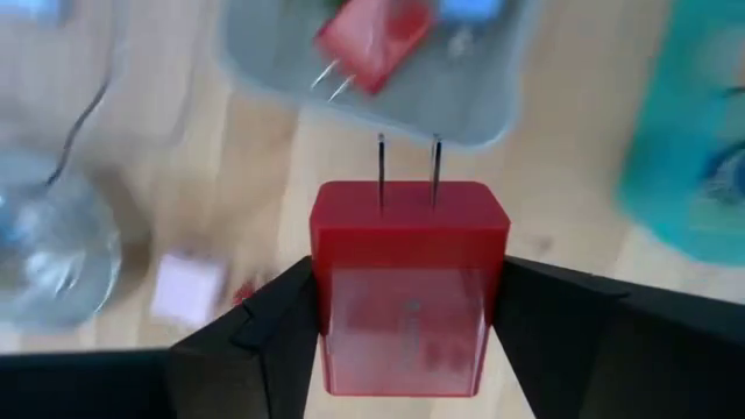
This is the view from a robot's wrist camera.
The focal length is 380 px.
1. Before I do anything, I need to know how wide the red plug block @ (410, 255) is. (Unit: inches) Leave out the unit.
1.7
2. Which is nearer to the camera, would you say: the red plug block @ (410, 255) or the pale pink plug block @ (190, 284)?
red plug block
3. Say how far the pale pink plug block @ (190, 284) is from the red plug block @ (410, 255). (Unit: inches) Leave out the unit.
8.5
